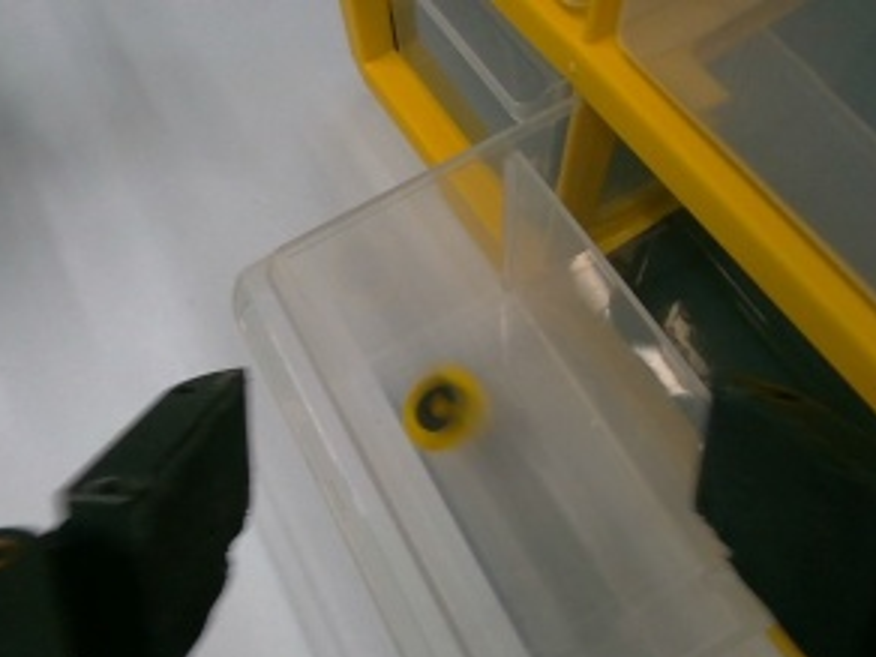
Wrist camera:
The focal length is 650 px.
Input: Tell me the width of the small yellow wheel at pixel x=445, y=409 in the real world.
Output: That'd be about 3.2 cm.
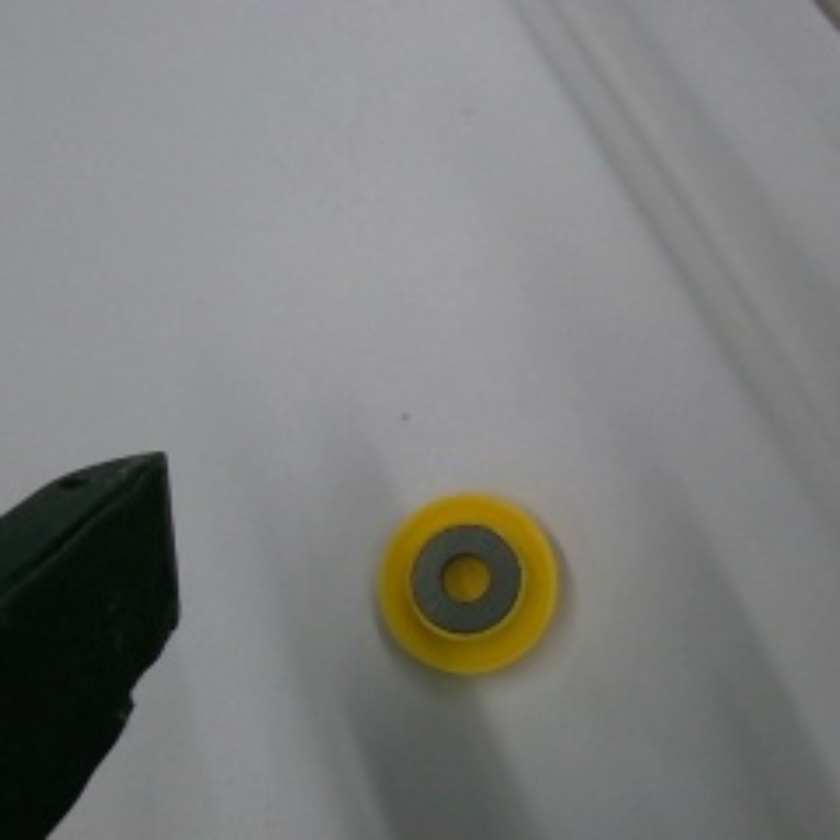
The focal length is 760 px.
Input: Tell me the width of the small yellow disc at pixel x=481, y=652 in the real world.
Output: That'd be about 3.0 cm.
